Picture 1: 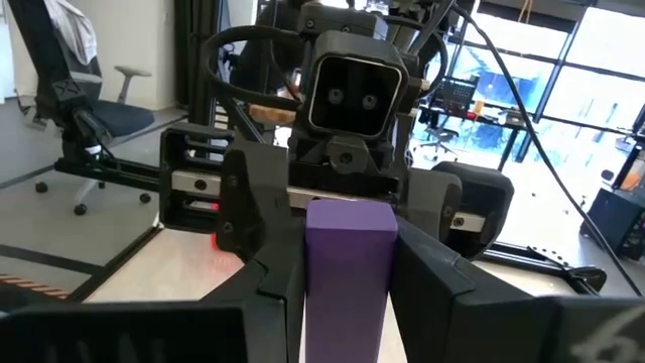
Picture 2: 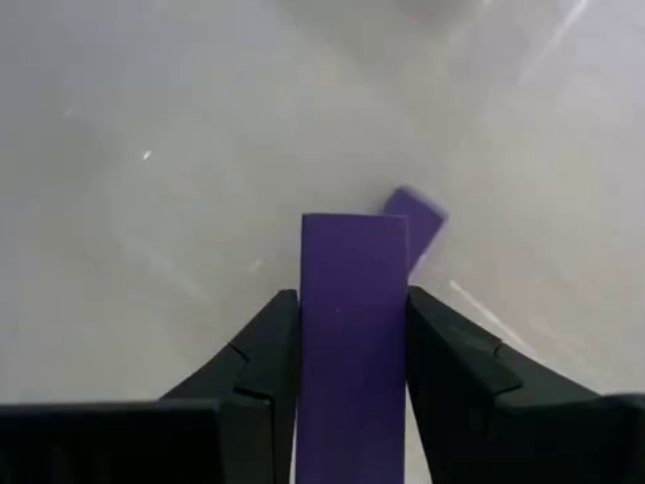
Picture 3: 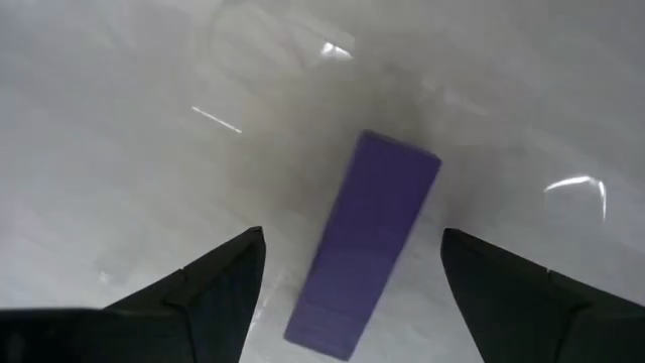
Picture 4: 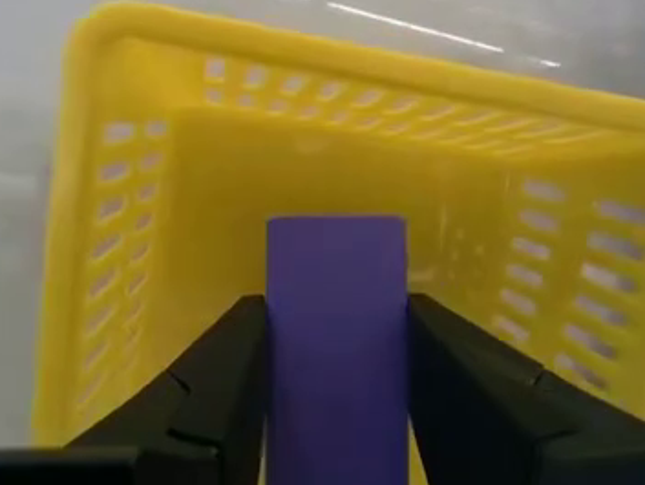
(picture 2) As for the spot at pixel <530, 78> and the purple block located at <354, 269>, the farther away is the spot at pixel <530, 78>.
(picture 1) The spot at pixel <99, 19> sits 286.5 centimeters from the camera.
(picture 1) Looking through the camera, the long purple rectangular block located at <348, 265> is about 9.1 centimeters away.
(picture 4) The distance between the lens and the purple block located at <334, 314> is 9.8 centimeters.
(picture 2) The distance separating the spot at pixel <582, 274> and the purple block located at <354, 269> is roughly 14.7 centimeters.
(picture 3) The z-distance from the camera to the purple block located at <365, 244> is 10.4 centimeters.
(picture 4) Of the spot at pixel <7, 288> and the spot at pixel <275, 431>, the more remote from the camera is the spot at pixel <7, 288>.
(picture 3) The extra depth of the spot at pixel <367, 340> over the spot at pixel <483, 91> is 2.3 centimeters.
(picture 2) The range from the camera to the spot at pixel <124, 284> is 19.9 centimeters.
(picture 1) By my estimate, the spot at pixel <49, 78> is 56.5 centimeters from the camera.
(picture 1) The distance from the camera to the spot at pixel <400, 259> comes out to 9.0 centimeters.
